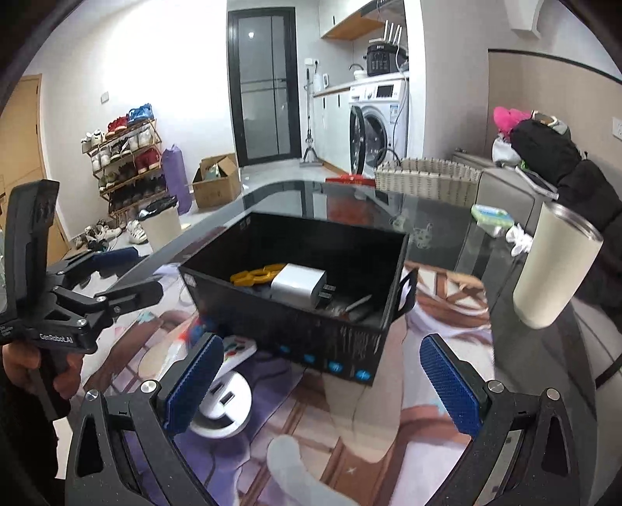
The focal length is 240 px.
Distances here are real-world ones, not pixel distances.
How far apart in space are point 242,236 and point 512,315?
32.8cm

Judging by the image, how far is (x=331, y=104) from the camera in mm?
1867

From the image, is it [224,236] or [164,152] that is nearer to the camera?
[224,236]

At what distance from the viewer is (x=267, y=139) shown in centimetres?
241.1

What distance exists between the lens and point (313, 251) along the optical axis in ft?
0.846

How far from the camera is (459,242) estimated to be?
0.340 metres

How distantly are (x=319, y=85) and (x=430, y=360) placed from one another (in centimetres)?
285.5

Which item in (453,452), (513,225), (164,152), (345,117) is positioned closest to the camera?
(453,452)

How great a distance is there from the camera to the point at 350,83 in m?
1.398

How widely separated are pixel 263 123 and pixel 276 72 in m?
0.661

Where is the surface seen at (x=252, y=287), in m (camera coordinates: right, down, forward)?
(-0.075, 0.019, 0.250)

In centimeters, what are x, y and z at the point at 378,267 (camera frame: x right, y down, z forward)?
(5.7, -0.2, 23.7)

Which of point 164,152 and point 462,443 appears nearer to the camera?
point 462,443

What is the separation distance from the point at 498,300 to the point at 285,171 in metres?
2.557

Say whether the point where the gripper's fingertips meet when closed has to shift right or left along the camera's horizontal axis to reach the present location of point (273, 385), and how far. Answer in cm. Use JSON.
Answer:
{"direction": "left", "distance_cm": 4.0}

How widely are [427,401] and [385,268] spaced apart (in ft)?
0.437

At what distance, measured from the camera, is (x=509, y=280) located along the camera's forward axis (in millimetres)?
261

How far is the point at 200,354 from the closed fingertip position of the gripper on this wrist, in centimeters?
6.7

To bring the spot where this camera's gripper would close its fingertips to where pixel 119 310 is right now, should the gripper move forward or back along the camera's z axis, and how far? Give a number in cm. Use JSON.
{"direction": "back", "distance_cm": 1.8}

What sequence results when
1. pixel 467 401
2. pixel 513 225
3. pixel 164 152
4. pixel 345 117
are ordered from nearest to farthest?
pixel 467 401
pixel 513 225
pixel 164 152
pixel 345 117

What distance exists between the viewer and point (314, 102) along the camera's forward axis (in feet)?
7.267

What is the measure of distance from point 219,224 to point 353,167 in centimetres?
126.1

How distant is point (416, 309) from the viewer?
9.13 inches

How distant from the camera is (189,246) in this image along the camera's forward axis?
0.357 metres

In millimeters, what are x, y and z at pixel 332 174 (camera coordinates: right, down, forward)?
(102, -944, 2246)

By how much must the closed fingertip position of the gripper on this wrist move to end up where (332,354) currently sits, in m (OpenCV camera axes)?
(0.006, 0.022, 0.028)

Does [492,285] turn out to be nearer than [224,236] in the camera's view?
No
